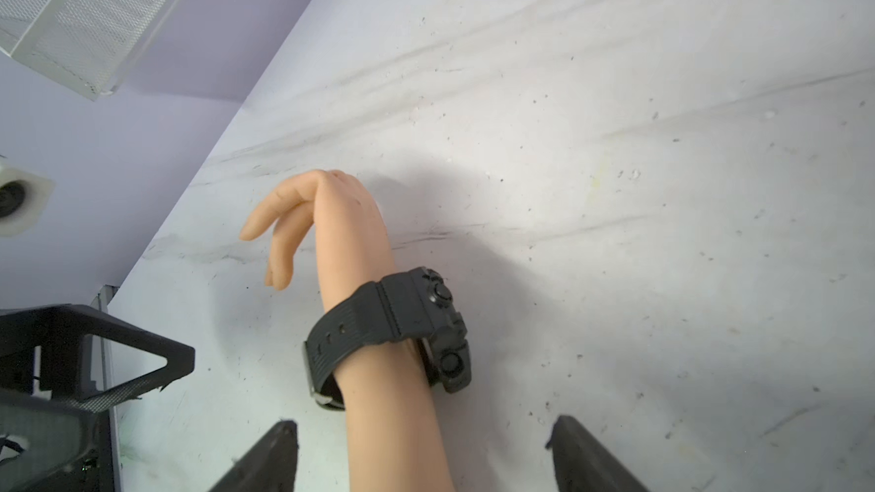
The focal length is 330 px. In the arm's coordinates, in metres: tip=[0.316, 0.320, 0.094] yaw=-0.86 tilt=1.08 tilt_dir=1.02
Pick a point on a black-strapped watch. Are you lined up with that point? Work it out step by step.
Black-strapped watch: pixel (401, 308)
Where the gripper would land if lowered straight down: (503, 445)
Offset right in the image ≈ -0.019 m
Offset up in the image ≈ 0.044 m
Image right, in the arm's axes = (cos(yaw), sin(yaw)) = (cos(-0.86), sin(-0.86)) = (0.652, -0.758)
Image up, in the arm's axes = (-sin(yaw), cos(yaw)) = (0.758, 0.652)
Move = offset right * image right + offset up * image up = -0.019 * (0.652, -0.758) + 0.044 * (0.758, 0.652) = (0.021, 0.043) m
New position = tip + move = (0.316, 0.320) + (0.021, 0.043) = (0.337, 0.363) m
Length of the move = sqrt(0.021^2 + 0.043^2) = 0.048 m
Lined up (within 0.02 m)? 0.048 >= 0.02, so no
